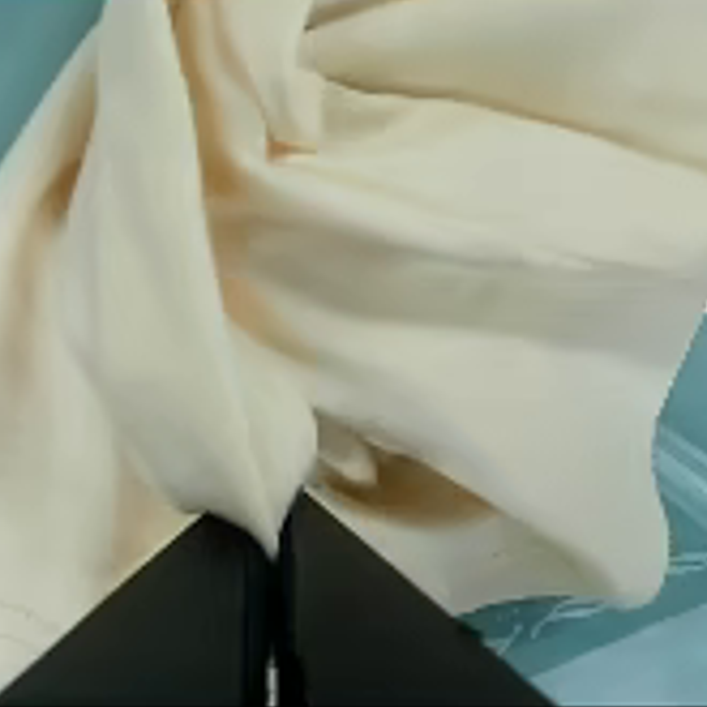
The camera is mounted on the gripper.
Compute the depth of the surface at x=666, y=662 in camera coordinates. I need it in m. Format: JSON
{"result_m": 0.327}
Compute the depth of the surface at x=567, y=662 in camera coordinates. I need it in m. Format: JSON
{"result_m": 0.308}
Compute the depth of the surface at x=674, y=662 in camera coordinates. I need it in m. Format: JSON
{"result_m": 0.328}
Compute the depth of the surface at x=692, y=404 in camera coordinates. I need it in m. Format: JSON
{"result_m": 0.285}
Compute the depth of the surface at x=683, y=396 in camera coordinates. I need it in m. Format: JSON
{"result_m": 0.283}
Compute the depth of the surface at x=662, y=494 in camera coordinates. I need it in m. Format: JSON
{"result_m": 0.296}
